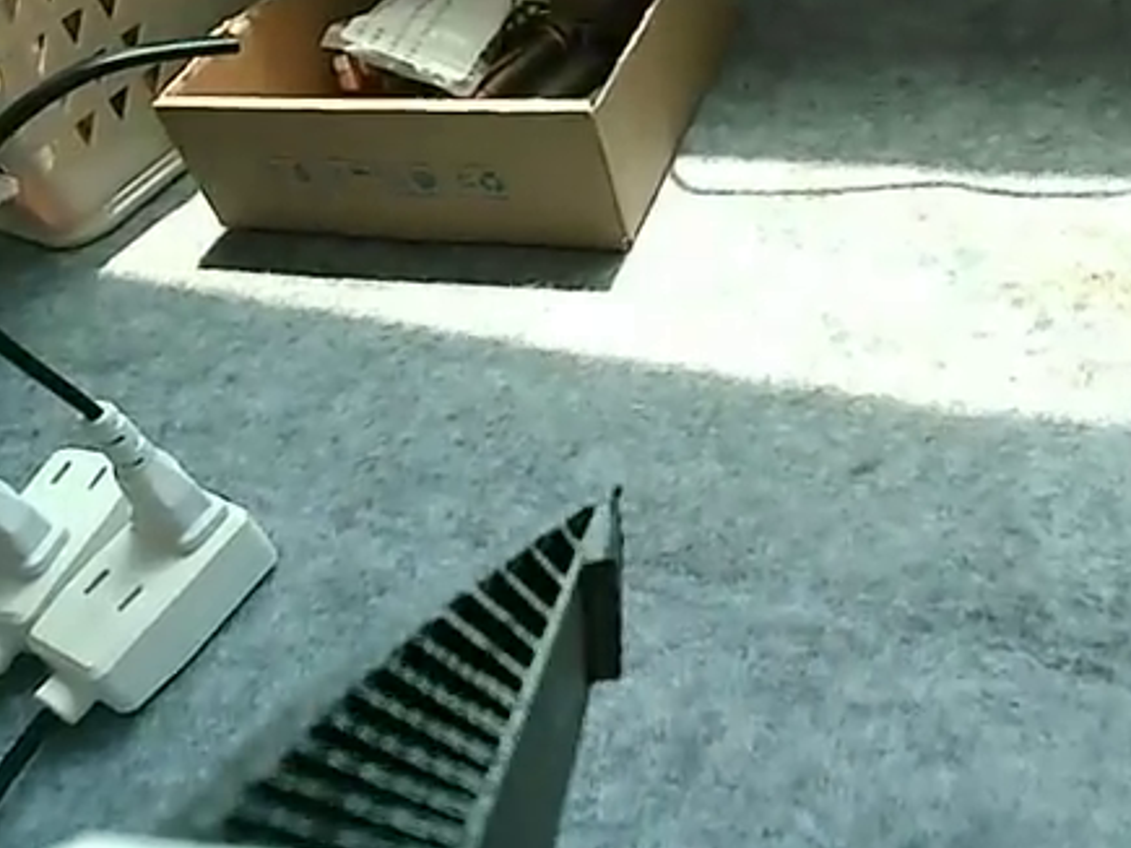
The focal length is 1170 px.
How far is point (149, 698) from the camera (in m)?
0.261
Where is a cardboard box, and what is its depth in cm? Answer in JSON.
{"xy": [292, 157], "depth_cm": 35.6}
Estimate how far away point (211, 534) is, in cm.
26.8
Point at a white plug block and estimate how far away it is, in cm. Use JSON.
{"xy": [146, 602], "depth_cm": 25.8}
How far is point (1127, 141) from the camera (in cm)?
34.1
